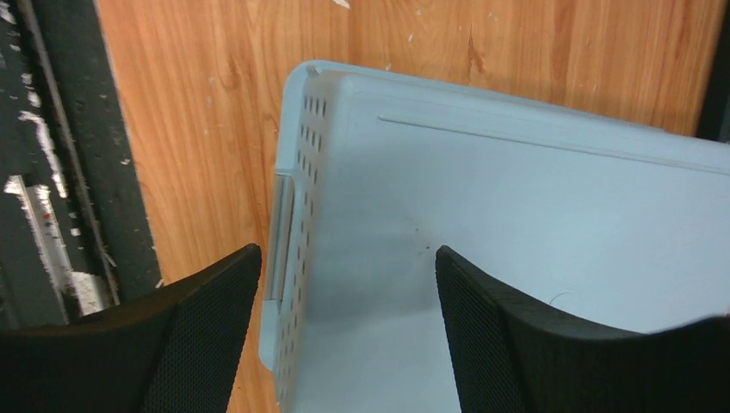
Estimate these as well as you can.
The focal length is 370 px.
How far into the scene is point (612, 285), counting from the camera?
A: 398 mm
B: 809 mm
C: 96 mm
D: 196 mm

D: 196 mm

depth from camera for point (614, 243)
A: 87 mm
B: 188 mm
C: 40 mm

B: 188 mm

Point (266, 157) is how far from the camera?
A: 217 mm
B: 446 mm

A: 217 mm

